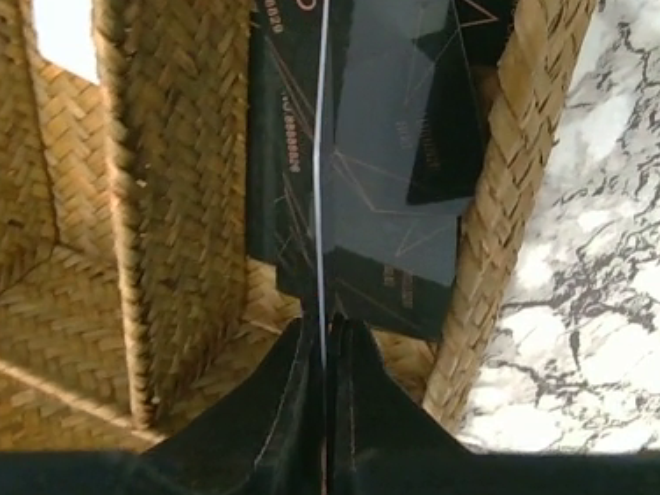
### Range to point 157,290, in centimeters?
approximately 19.0 cm

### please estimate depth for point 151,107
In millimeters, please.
approximately 159 mm

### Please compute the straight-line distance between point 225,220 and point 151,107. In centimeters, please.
approximately 6.0 cm

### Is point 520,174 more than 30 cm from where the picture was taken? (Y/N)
N

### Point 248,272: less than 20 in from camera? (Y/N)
Y

